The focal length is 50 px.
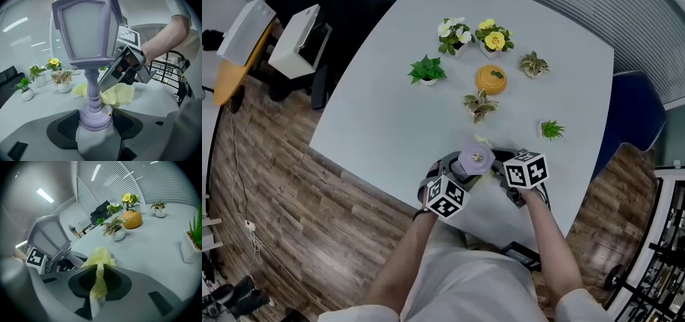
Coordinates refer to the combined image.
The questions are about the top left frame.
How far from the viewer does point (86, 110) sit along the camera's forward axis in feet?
0.299

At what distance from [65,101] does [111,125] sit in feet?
0.471

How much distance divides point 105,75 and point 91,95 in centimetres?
5.6

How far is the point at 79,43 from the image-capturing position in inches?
1.45

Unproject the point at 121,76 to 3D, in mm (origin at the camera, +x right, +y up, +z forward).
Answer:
(42, 9, 107)

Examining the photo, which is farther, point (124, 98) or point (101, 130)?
point (124, 98)

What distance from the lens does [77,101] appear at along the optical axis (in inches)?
5.51

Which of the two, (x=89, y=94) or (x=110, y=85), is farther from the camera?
(x=110, y=85)

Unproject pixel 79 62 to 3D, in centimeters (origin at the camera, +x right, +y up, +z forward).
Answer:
(-1.9, 1.7, 4.4)

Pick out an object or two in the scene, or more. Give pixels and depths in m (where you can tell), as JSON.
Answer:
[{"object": "cloth", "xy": [119, 94], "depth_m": 0.107}, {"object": "lilac lantern-shaped lamp", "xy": [86, 31]}]

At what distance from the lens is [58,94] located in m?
0.163

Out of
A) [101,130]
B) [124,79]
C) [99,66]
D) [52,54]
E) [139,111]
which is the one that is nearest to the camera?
[99,66]

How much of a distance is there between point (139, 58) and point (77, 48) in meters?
0.109

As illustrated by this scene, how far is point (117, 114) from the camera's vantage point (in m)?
0.074

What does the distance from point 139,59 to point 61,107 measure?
21.4cm

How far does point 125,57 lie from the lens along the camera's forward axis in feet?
0.356

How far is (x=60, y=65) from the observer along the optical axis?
0.301 metres

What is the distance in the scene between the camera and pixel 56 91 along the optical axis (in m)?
0.180
